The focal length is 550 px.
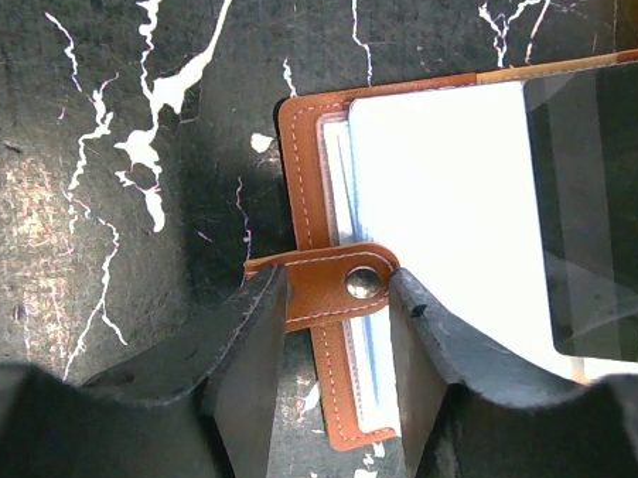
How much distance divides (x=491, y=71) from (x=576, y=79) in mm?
26

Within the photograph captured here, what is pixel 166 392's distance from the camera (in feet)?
0.22

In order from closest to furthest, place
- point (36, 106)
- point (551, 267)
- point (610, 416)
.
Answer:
point (610, 416) < point (36, 106) < point (551, 267)

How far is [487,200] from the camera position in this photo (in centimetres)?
15.1

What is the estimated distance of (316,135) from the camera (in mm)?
145

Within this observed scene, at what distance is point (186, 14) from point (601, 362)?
0.15 m

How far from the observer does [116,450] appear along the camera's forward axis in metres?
0.05

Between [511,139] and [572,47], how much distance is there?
4.4cm

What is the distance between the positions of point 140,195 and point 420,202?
2.90 inches

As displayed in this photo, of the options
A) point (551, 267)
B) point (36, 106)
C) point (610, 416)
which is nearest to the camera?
point (610, 416)

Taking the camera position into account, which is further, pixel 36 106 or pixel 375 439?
pixel 375 439

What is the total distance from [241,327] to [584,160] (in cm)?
10.4

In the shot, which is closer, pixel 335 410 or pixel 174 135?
pixel 174 135

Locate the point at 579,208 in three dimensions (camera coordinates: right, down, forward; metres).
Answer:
(0.072, -0.008, 0.150)

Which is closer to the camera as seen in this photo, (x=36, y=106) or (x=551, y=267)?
(x=36, y=106)

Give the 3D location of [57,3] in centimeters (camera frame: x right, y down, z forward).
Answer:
(-6.3, -5.7, 13.2)

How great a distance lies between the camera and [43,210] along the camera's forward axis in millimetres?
140

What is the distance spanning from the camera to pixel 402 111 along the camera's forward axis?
14.2 cm

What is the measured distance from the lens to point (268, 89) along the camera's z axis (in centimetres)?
14.7

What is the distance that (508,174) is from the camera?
5.90 inches

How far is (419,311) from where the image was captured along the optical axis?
11.0 centimetres

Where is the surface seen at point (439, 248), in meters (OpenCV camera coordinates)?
(0.033, 0.002, 0.152)

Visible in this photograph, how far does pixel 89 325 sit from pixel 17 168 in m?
0.04
